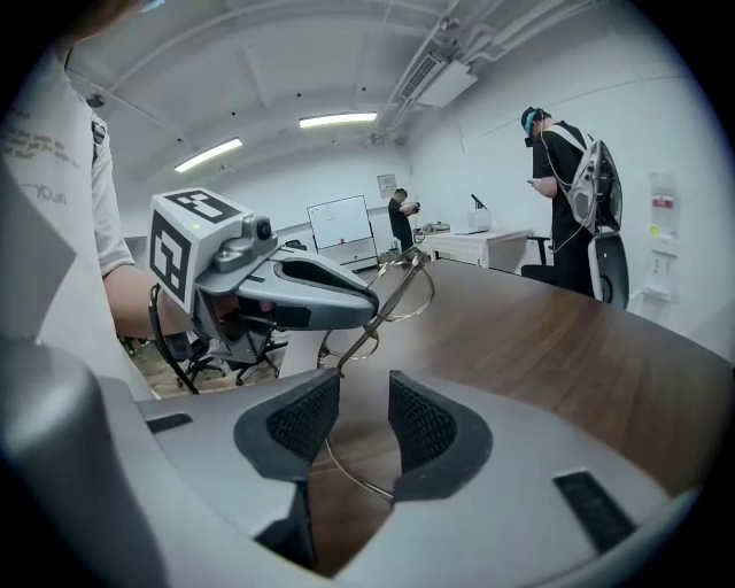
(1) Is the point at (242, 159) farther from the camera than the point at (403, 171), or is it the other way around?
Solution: The point at (403, 171).
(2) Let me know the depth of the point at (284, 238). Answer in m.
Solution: Around 3.76 m.
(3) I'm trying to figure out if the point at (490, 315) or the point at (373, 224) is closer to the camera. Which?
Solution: The point at (490, 315).
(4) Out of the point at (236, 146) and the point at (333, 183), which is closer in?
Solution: The point at (236, 146).
